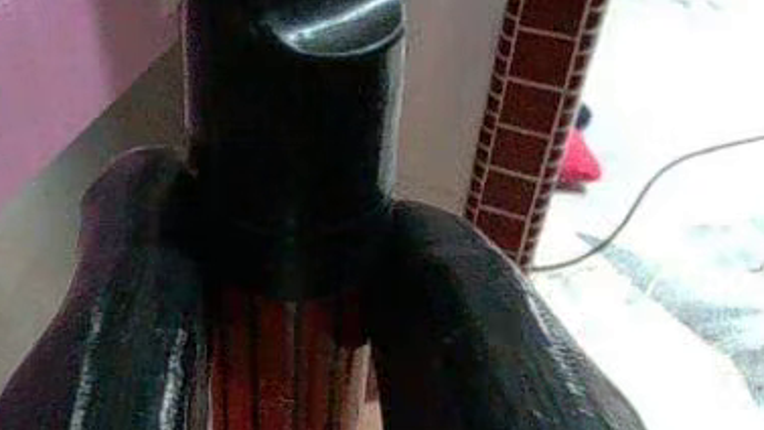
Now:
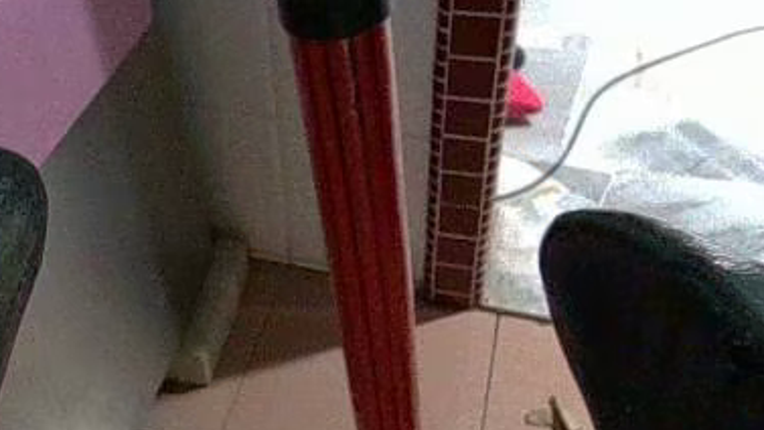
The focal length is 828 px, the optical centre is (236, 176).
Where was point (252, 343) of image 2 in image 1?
hidden
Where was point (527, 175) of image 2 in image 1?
[573, 247]
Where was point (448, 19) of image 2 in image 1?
[503, 85]
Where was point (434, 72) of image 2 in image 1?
[480, 138]
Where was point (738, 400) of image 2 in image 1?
on the gripper
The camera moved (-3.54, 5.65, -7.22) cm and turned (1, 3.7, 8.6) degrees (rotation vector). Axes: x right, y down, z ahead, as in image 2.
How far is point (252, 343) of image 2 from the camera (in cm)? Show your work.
In image 1: hidden, so can't triangulate
Depth ~ 106.8 cm
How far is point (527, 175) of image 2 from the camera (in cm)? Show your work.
In image 1: (573, 247)
Lens distortion: small
Corrected for the turn = (573, 247) rotated by (-1, -3.7, -8.6) degrees = (520, 214)
Disparity in y = 214 - 175 = 39 px
Pixels from centre = 214 - 176 = 38 px
Depth = (focal length * move down - pixels from centre * move ahead) / disparity = (828 * 5.65 - 38 * (-7.22)) / 39 = (4678.2 - (-274.36)) / 39 = 4952.56 / 39 = 127.0 cm
